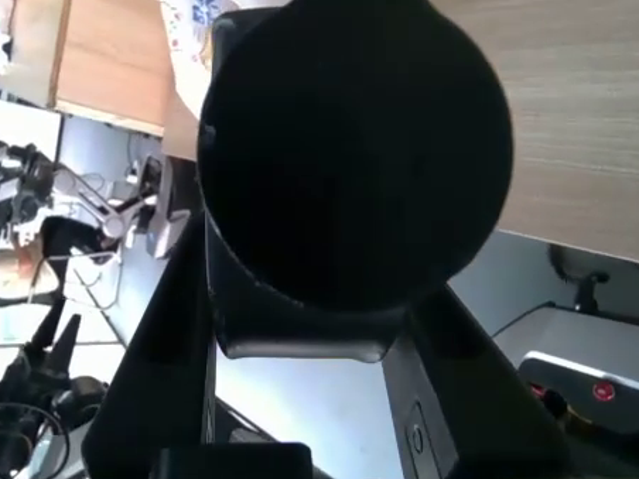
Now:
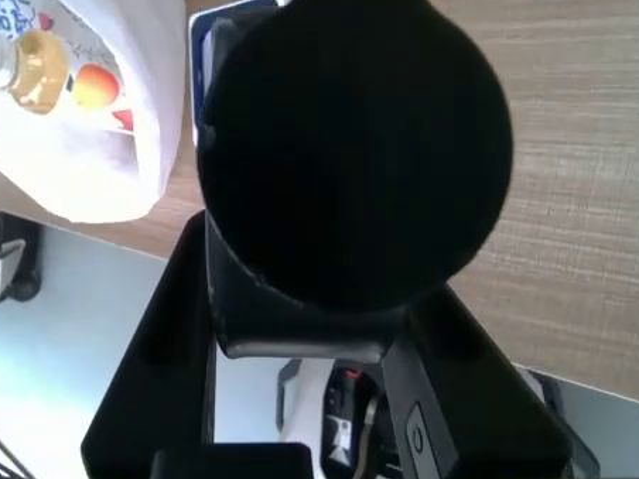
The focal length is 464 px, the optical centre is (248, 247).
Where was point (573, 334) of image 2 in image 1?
[521, 199]
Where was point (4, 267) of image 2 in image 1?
[172, 231]
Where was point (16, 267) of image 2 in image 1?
[180, 232]
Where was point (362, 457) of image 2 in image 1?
hidden
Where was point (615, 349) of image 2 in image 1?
[543, 206]
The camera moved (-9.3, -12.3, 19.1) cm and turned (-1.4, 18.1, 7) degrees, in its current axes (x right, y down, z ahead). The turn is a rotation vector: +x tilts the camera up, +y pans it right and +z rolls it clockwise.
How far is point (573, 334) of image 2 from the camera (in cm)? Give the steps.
Same point in image 1: (521, 199)
Lens distortion: small
With the camera's turn undone = (521, 199) rotated by (1.4, -18.1, -7) degrees = (343, 173)
Parallax in x = 343 - 573 = -230 px
Pixels from centre = 343 - 248 = 95 px
Depth = (focal length × move right - pixels from centre × move ahead) / parallax = (464 × (-9.3) - 95 × 19.1) / (-230) = (-4315.2 - 1814.5) / (-230) = -6129.7 / (-230) = 26.7 cm
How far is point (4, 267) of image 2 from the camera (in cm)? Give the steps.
Same point in image 1: (172, 231)
Lens distortion: small
With the camera's turn undone = (172, 231) rotated by (1.4, -18.1, -7) degrees = (5, 237)
Parallax in y = 237 - 267 = -30 px
Pixels from centre = 237 - 247 = -10 px
Depth = (focal length × move down - pixels from centre × move ahead) / parallax = (464 × (-12.3) - (-10) × 19.1) / (-30) = (-5707.2 - (-191)) / (-30) = -5516.2 / (-30) = 183.9 cm
